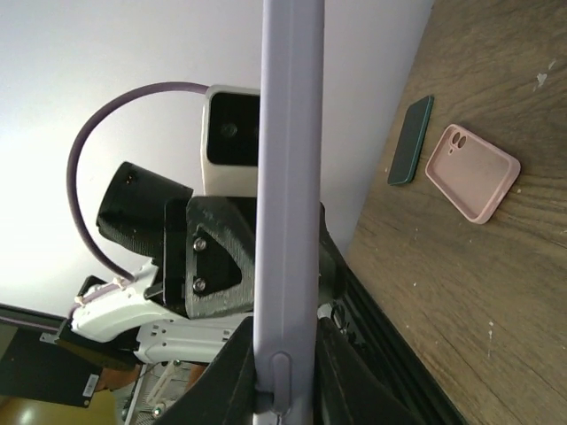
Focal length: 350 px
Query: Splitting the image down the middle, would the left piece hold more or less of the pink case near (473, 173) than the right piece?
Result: less
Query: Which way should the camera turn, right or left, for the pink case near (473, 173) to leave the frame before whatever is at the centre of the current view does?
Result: left
